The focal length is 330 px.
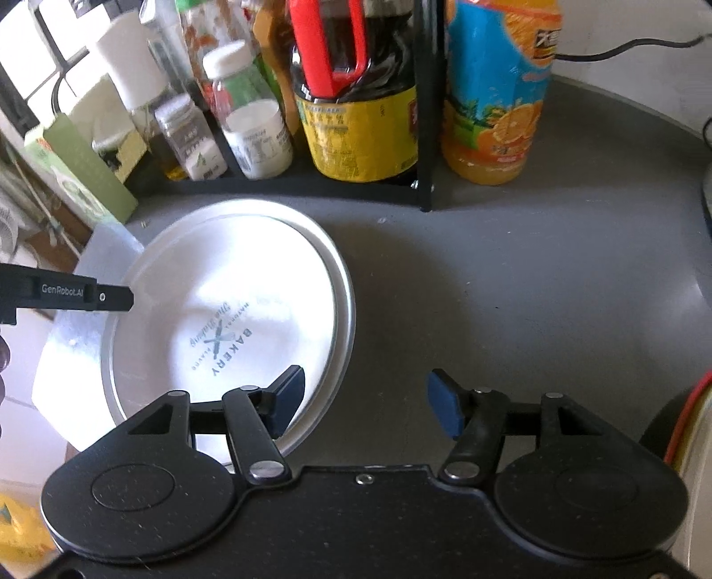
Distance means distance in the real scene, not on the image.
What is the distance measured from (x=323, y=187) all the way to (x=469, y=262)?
0.459ft

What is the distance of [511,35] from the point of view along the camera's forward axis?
14.4 cm

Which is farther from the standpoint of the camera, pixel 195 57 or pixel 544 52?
pixel 195 57

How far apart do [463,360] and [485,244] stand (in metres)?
0.10

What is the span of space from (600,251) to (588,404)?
0.14 m

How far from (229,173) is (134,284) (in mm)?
157

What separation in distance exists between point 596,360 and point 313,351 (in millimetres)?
205

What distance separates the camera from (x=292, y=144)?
29.3cm

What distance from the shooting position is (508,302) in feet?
0.75

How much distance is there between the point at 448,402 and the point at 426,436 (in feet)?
0.38

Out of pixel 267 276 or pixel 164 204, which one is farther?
pixel 164 204

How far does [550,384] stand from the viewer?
0.653 feet

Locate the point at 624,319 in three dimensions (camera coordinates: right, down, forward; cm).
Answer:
(21.3, 1.9, 20.9)

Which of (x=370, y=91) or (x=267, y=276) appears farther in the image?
(x=267, y=276)

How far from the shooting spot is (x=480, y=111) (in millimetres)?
208

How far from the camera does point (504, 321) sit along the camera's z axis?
0.22 metres

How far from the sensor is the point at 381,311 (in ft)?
0.78

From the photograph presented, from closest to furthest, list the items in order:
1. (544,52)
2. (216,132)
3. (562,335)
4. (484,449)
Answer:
(484,449) → (544,52) → (562,335) → (216,132)

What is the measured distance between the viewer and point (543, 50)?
0.15 m

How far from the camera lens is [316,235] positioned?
8.62 inches

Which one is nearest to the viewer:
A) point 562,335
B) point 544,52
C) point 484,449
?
point 484,449

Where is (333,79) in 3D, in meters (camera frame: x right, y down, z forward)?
(-0.020, -0.141, 0.183)

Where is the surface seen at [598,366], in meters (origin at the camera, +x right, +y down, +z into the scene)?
(0.174, 0.052, 0.198)
